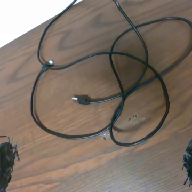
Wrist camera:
fingertips → the small plug at pixel (x=80, y=100):
23.2 cm
